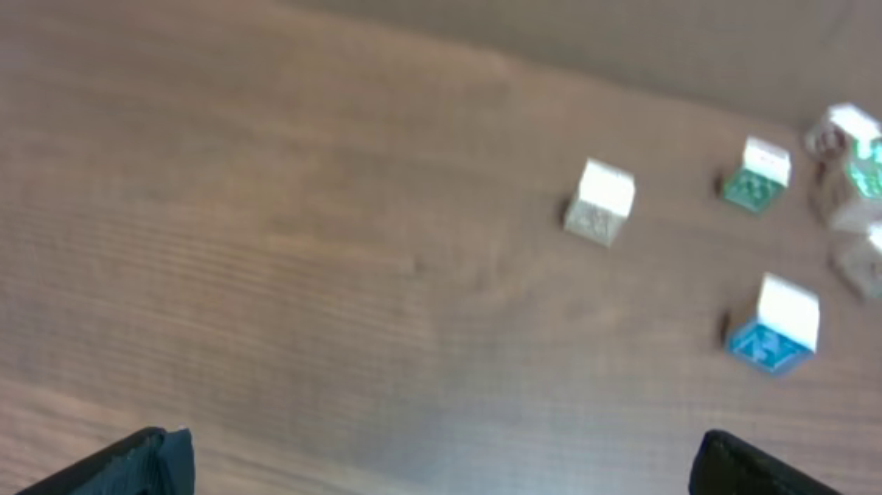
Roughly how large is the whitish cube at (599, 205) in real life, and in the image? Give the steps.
True span: about 4.6 cm
Edges: (587, 238), (615, 168)
Apparent span = sqrt((615 - 587)^2 + (238 - 168)^2) = 75 px
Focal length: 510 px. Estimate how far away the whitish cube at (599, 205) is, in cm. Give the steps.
Distance from the camera = focal length * true span / apparent span = 510 * 4.6 / 75 = 31.3 cm
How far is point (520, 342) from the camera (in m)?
0.262
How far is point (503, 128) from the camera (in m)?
0.381
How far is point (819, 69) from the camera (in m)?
0.411
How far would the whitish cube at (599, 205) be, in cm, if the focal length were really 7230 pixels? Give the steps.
Distance from the camera = focal length * true span / apparent span = 7230 * 4.6 / 75 = 443.4 cm
